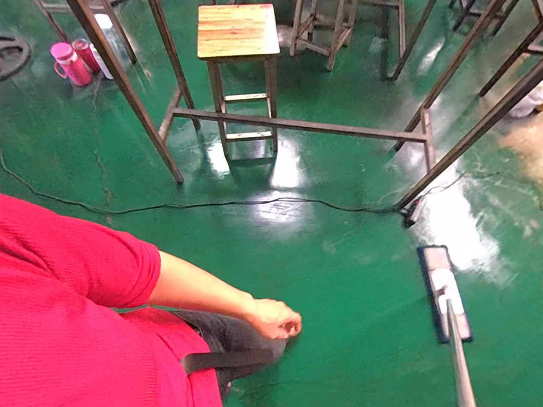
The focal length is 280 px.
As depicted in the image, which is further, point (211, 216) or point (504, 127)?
point (504, 127)

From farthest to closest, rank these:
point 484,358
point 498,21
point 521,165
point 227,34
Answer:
point 498,21 → point 521,165 → point 484,358 → point 227,34

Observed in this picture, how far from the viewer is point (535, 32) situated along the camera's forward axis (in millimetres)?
1382

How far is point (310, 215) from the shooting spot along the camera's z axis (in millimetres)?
1434

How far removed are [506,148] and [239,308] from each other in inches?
73.45

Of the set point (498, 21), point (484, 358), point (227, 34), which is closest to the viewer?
point (227, 34)

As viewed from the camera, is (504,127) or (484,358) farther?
(504,127)

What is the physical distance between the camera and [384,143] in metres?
1.538

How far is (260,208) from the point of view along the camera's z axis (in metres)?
1.470

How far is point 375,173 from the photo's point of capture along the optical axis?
4.955ft

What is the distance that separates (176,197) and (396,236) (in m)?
1.162

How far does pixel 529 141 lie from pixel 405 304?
1.269 meters

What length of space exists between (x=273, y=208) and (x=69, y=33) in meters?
1.641

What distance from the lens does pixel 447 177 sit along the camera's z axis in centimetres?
150.4

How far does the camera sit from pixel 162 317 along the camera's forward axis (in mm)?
453

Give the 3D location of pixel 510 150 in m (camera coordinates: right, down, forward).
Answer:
(1.376, -0.307, 1.588)

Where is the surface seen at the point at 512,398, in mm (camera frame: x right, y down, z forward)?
(998, 810, 1136)

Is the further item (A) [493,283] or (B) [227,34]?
(A) [493,283]

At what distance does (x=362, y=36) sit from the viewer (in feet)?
6.417

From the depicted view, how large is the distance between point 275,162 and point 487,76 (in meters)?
1.655

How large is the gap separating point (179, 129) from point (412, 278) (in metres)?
1.494

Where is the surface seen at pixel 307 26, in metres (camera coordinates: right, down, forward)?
(0.239, -1.161, 1.852)

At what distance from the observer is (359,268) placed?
135.4 cm
